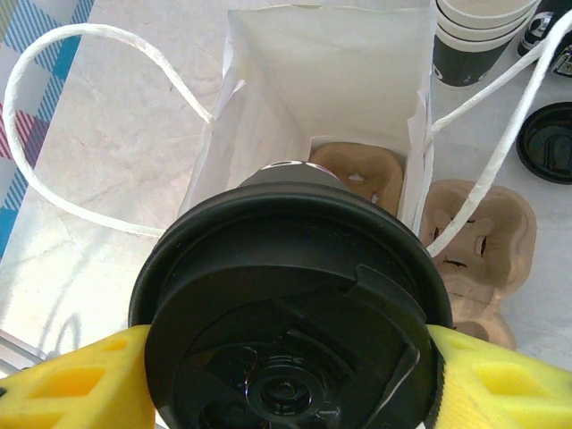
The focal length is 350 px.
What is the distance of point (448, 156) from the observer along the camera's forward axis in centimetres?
40.7

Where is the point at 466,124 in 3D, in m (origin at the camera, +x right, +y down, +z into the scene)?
(0.216, -0.106, 0.407)

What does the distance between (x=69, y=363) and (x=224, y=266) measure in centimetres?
3.8

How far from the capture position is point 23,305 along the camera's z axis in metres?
0.556

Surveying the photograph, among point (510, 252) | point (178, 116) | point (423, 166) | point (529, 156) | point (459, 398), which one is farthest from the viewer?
point (178, 116)

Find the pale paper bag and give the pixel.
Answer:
[331,98]

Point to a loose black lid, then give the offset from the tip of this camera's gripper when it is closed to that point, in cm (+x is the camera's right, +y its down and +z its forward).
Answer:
[546, 143], offset (28.3, -11.3, 28.1)

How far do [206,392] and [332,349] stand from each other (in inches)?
1.23

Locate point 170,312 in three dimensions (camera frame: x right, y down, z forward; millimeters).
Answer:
(-24, 21, 76)

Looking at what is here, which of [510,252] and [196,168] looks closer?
[196,168]

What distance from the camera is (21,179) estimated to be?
64.0cm

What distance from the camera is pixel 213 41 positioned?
532mm

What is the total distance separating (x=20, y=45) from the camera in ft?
1.920

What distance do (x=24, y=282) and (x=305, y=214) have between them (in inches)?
25.55

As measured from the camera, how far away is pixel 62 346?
1.709 feet

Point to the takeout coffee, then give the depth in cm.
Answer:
(290, 295), 7.1 cm

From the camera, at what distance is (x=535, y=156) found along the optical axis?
1.221 ft

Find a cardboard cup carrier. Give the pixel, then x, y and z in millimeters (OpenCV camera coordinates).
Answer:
(357, 174), at (92, -49, 423)

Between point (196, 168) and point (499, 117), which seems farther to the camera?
point (499, 117)

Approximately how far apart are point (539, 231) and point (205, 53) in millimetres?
499

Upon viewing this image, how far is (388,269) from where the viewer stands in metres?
0.080
